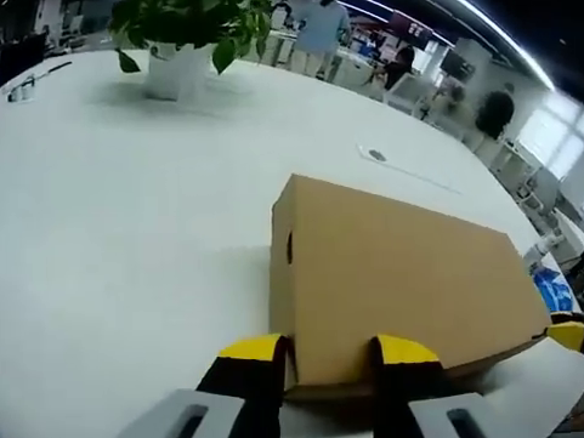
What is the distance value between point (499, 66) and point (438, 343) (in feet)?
19.811

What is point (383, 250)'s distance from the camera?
0.490 feet

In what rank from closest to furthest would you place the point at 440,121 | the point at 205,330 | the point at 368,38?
the point at 205,330 < the point at 440,121 < the point at 368,38

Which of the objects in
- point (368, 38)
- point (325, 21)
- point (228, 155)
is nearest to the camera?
point (228, 155)

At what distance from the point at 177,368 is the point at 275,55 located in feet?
10.562

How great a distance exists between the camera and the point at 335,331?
110 millimetres

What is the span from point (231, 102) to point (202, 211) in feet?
1.127

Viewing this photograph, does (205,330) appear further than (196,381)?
Yes

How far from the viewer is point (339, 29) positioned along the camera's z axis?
6.667 feet

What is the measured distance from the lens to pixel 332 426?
148mm

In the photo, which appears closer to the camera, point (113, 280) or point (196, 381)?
point (196, 381)

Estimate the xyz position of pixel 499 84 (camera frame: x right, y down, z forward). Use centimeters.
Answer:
(396.8, -273.2, 325.7)

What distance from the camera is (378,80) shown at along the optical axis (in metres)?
2.354

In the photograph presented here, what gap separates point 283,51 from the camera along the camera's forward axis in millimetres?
2630

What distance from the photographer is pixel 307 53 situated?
2263 mm

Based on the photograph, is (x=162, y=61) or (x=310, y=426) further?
(x=162, y=61)

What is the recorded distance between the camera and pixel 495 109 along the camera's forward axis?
212.1cm

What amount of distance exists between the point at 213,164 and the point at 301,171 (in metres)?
0.133

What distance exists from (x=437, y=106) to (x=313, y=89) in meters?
2.456

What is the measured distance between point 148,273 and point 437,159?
0.749 meters

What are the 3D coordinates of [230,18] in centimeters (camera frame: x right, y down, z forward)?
(-13.3, -37.1, 36.2)

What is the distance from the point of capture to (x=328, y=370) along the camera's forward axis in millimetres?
97

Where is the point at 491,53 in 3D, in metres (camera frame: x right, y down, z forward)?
(3.941, -3.502, 3.223)
